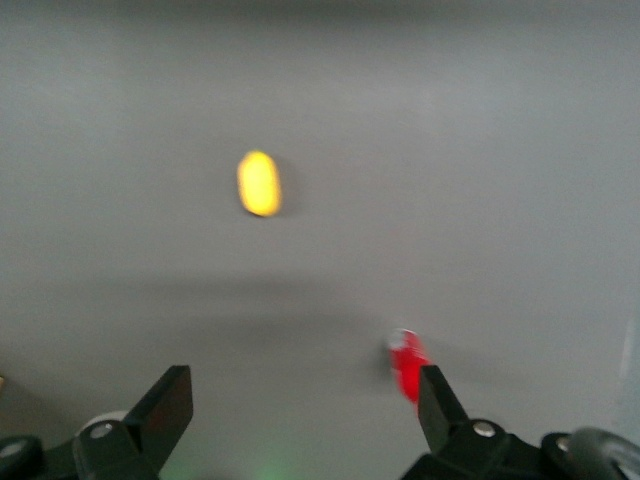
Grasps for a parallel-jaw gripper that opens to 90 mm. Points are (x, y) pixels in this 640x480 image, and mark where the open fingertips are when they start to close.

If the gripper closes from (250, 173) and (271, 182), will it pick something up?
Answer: No

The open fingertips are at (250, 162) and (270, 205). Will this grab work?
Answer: No

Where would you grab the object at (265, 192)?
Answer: [[237, 189], [283, 178]]

